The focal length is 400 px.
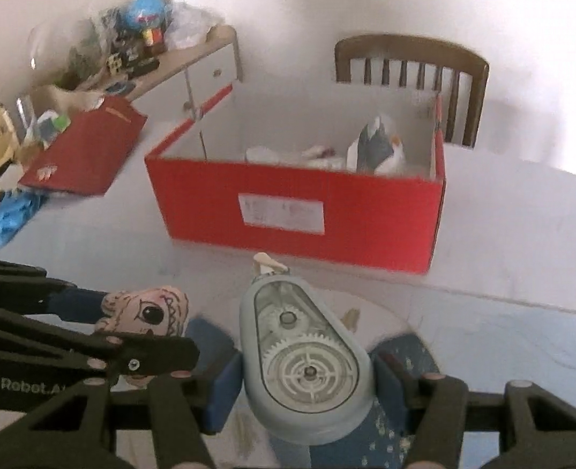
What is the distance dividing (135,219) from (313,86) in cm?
27.8

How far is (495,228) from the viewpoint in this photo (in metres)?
0.399

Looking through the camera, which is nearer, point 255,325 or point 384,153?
point 255,325

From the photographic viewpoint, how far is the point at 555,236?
1.244 feet

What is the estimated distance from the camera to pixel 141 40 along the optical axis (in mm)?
1077

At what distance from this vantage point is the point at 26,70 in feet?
2.653

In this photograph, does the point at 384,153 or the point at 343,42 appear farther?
the point at 343,42

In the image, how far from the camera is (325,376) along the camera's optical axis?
0.126 m

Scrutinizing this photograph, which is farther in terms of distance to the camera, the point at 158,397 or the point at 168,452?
the point at 158,397

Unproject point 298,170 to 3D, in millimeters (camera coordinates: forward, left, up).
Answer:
(319, -8, 51)

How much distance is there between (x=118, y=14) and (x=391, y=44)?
85.5 cm

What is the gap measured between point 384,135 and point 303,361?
0.296 metres

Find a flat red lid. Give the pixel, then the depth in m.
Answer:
(85, 153), 0.573 m

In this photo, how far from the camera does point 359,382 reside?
0.399 feet

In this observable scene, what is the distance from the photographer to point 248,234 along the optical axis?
15.43 inches

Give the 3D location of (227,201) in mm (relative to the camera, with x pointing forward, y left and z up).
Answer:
(369, 56, 31)

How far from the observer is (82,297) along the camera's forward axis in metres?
0.192

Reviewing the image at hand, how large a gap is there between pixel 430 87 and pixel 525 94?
29.7 centimetres
